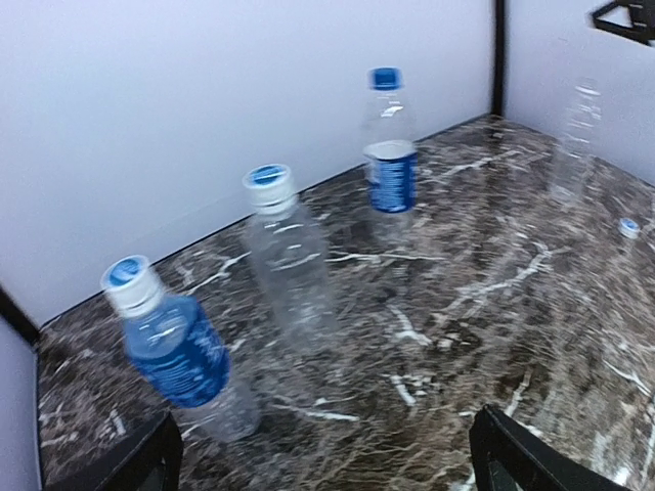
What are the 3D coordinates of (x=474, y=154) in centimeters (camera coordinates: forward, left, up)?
(64.1, -31.1, 18.4)

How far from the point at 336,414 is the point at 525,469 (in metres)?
0.28

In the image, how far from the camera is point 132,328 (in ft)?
0.63

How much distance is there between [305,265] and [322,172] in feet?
1.36

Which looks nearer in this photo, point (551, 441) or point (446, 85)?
point (551, 441)

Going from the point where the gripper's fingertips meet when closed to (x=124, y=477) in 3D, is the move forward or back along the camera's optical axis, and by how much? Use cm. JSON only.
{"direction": "back", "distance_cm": 3.3}

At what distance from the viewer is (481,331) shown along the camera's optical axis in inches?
13.83

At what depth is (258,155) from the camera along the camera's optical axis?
0.57m

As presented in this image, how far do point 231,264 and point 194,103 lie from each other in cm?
24.7

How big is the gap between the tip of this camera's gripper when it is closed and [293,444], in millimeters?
242

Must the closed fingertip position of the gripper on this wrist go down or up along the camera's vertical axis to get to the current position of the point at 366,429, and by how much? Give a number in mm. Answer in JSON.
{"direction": "down", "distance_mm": 116}

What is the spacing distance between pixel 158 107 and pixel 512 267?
1.760ft

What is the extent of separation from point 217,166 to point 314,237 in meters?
0.34

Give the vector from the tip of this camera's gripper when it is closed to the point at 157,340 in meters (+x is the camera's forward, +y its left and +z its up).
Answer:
(0.103, 0.102, -0.003)

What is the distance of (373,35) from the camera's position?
56.1 cm

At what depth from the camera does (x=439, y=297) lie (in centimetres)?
39.8

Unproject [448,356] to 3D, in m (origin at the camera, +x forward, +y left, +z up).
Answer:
(0.338, -0.135, -0.115)

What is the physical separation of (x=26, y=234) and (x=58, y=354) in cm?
19.1

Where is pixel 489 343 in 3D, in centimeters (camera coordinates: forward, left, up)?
(33.8, -18.3, -10.4)

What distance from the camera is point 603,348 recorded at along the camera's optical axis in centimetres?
29.3

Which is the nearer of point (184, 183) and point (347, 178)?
point (184, 183)

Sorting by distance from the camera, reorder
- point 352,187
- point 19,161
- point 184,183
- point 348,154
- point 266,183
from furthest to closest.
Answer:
1. point 348,154
2. point 352,187
3. point 184,183
4. point 19,161
5. point 266,183

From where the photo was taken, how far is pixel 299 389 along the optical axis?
340mm

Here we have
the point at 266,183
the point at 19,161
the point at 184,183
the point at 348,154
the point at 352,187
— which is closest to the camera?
the point at 266,183

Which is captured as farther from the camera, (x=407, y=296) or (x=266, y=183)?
(x=407, y=296)

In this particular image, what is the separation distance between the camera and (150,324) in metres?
0.19

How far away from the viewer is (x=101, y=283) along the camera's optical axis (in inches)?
20.79
